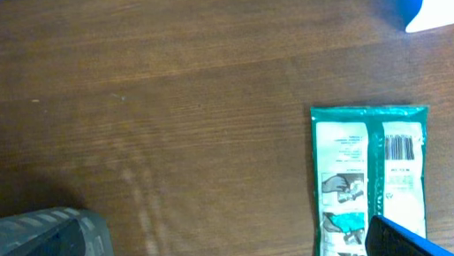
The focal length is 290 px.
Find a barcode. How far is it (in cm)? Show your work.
Pixel: (397, 142)
Endpoints: (385, 147), (412, 147)
Apparent size = 412 - 385 = 27 px
Real size ≈ 3.3 cm
Distance from the camera = focal length · real size / apparent size = 290 · 3.3 / 27 = 35.4 cm
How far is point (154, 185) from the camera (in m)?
0.382
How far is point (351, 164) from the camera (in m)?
0.347
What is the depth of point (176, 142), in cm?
38.3
